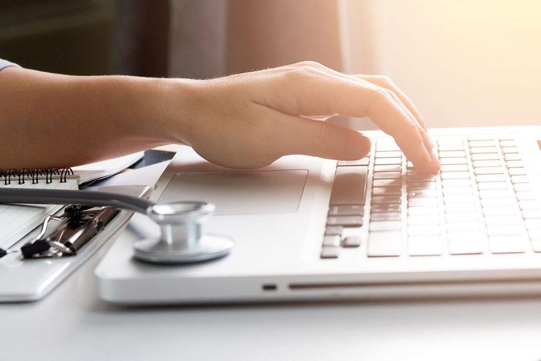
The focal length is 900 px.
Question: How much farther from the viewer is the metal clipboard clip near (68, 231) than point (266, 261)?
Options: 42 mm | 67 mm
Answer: 67 mm

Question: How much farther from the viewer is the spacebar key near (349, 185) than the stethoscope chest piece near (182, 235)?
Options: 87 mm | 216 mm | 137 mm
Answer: 87 mm

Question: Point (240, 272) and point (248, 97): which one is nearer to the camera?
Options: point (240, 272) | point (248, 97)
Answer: point (240, 272)

